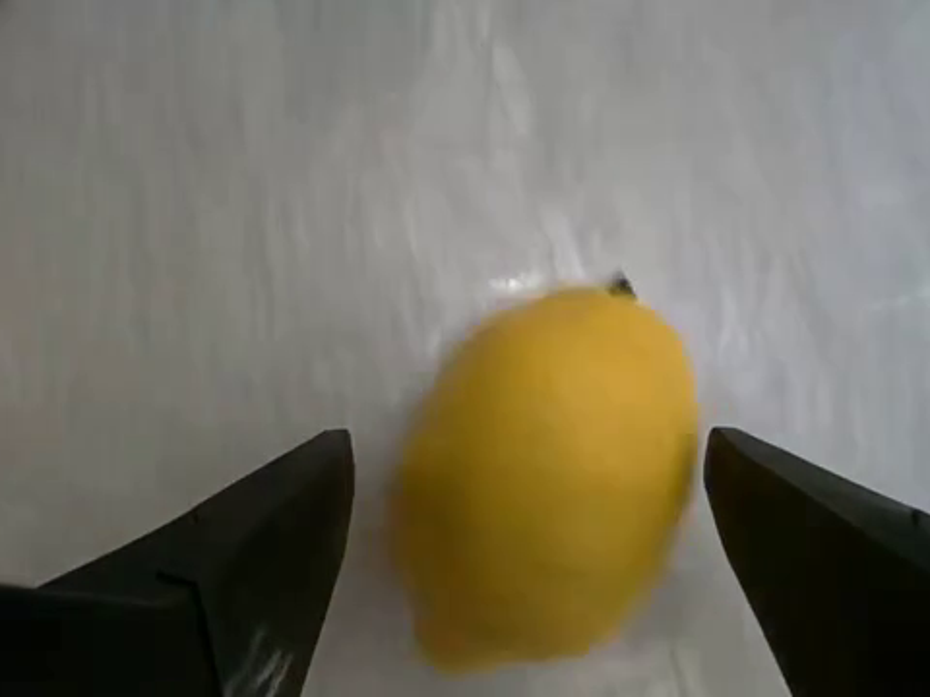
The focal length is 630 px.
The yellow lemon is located 0.4 cm from the end effector's fingertips.
